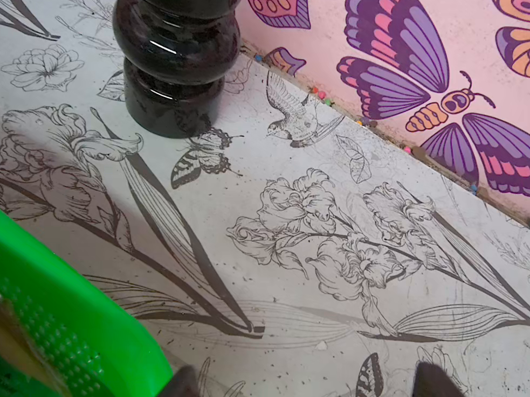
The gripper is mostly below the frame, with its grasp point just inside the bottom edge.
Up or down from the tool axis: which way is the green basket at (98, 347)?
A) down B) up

A) down

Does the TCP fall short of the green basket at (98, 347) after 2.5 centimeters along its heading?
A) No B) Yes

B) Yes

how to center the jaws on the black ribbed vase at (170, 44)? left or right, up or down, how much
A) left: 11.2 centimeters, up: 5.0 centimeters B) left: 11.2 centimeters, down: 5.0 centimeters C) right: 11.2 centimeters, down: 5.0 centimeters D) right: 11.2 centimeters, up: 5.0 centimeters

A) left: 11.2 centimeters, up: 5.0 centimeters

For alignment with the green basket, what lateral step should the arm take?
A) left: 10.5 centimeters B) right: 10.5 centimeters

A) left: 10.5 centimeters

